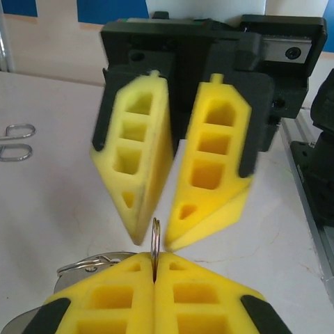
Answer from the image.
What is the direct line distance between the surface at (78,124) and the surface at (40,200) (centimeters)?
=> roughly 20.0 centimeters
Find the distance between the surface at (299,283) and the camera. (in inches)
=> roughly 10.3 inches
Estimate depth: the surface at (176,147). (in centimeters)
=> roughly 16.0 centimeters
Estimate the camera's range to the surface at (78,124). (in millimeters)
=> roughly 477 millimeters
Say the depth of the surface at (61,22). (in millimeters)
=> roughly 666 millimeters
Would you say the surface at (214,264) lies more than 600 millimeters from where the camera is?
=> no
